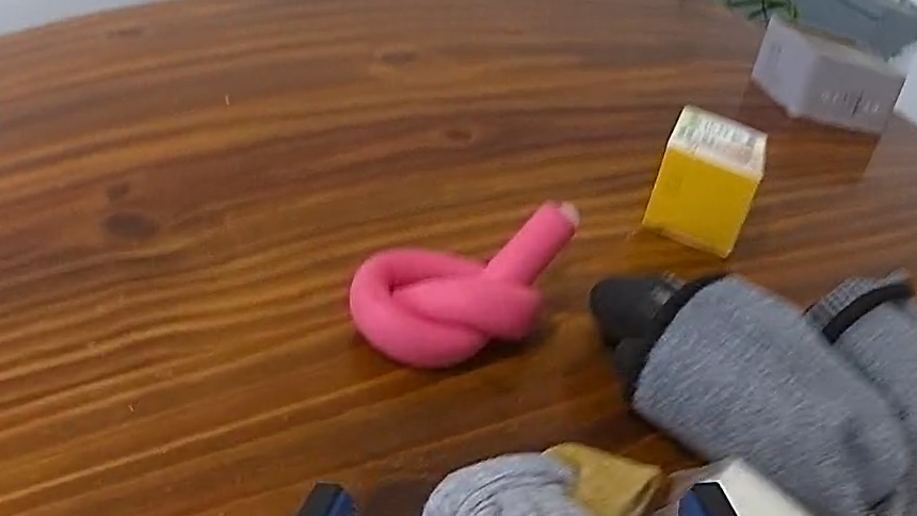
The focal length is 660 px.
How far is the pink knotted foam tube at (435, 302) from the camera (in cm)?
22.0
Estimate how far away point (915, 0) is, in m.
1.228
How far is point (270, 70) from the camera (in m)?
0.364
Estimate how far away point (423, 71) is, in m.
0.390
